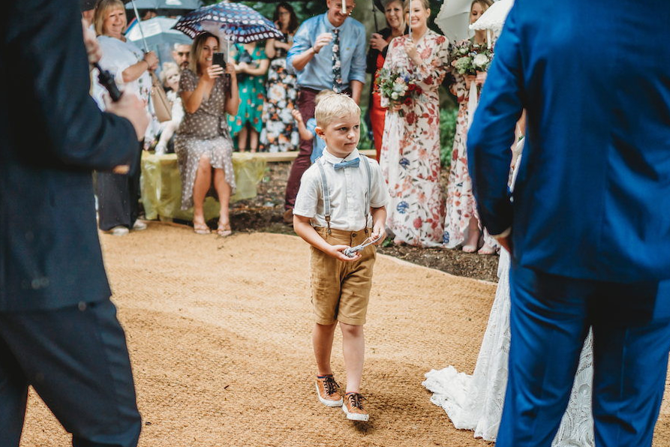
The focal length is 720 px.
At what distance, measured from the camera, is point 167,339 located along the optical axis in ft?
14.9

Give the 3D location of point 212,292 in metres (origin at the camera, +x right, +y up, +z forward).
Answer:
(-0.97, -0.54, 5.63)

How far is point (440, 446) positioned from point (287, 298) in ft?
7.85

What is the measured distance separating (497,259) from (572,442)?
3.60 meters

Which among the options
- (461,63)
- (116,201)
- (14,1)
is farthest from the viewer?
(116,201)

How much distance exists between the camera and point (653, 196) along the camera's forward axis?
1923 mm

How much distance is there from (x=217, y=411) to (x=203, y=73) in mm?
4743

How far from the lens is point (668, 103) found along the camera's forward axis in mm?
1880

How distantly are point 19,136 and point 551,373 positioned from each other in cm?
154

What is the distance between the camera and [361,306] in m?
3.43

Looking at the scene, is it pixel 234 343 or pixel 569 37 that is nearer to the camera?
pixel 569 37

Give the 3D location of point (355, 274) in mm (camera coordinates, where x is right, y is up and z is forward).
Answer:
(96, -243, 3456)

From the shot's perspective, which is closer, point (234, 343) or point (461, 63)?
point (234, 343)

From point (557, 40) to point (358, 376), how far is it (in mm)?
2078

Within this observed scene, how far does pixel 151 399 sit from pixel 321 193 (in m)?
1.39

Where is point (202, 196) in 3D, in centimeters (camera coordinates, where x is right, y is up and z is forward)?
(-144, 30, 774)

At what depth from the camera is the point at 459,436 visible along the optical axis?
3429 mm

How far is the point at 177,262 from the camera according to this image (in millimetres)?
6519

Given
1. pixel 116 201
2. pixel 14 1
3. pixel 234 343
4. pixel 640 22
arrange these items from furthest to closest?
pixel 116 201 → pixel 234 343 → pixel 640 22 → pixel 14 1

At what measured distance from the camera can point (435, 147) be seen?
708cm

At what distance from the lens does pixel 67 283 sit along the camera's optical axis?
1.67m

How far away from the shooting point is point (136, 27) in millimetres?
9894

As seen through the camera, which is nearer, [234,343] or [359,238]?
[359,238]
